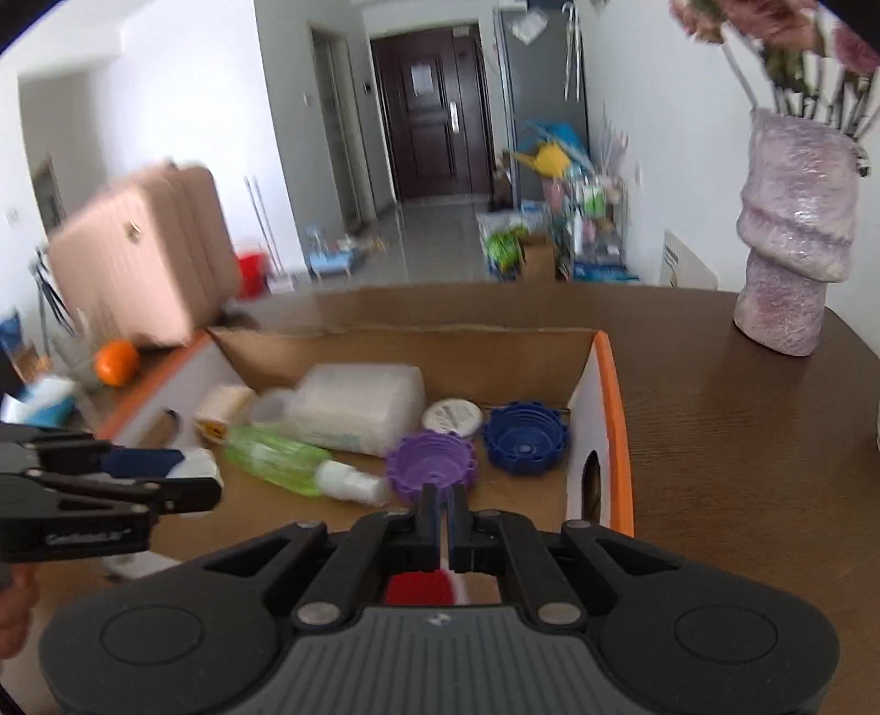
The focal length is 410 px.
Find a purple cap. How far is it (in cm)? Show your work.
Location: (429, 457)
Endpoints: (386, 467), (477, 467)
Size in pixels = 477 - 386 = 91 px
Actual size ≈ 5.2 cm
Depth = focal length * actual size / size in pixels = 410 * 5.2 / 91 = 23.4 cm
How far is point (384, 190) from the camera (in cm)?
402.2
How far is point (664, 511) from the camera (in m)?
0.207
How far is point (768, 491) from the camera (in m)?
0.198
